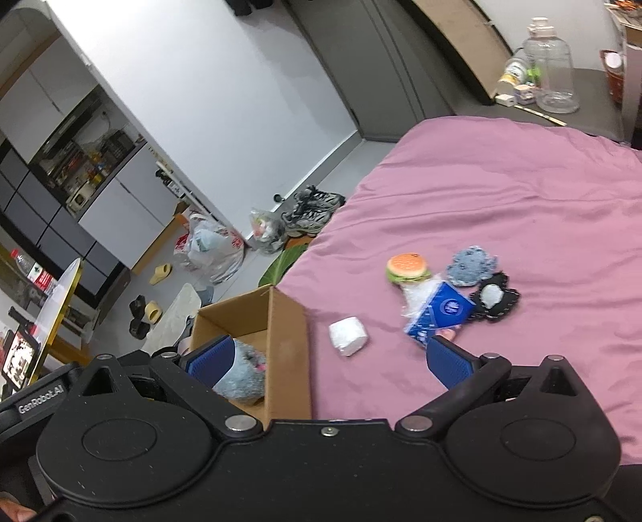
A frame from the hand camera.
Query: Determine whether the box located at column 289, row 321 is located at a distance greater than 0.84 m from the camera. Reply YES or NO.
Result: NO.
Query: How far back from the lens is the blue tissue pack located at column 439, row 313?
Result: Looks like 29.6 cm.
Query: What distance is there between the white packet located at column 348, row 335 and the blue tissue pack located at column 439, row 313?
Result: 11.7 cm or so.
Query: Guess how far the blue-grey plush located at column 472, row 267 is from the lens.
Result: 33.4 cm, roughly.
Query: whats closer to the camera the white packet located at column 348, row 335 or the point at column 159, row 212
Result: Going with the white packet located at column 348, row 335.
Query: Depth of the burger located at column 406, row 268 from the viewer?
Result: Estimated at 36.7 cm.
